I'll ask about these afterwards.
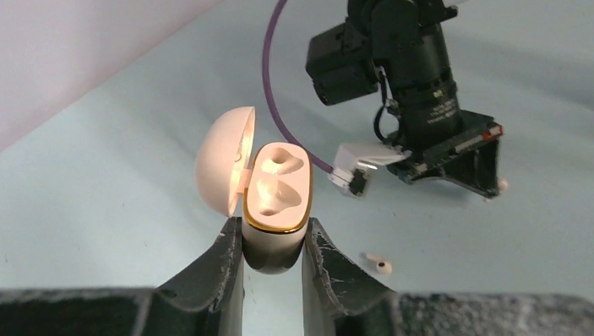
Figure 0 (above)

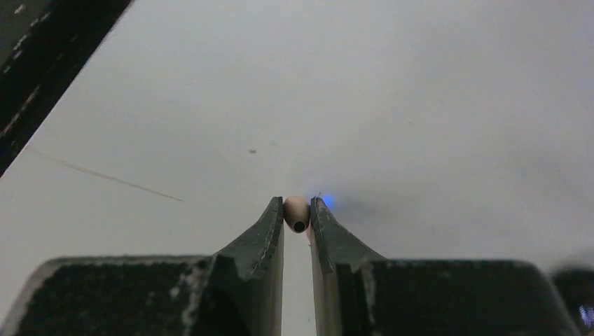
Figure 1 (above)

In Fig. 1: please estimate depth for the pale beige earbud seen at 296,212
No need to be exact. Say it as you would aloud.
Fifteen centimetres
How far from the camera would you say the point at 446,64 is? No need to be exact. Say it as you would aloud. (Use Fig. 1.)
Sixteen centimetres
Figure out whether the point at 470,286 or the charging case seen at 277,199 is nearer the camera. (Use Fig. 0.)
The charging case seen at 277,199
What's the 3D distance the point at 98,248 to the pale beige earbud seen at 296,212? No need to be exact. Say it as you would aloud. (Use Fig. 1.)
Eleven centimetres
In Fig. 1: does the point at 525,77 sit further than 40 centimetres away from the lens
No
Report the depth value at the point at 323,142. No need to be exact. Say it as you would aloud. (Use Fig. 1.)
Sixteen centimetres
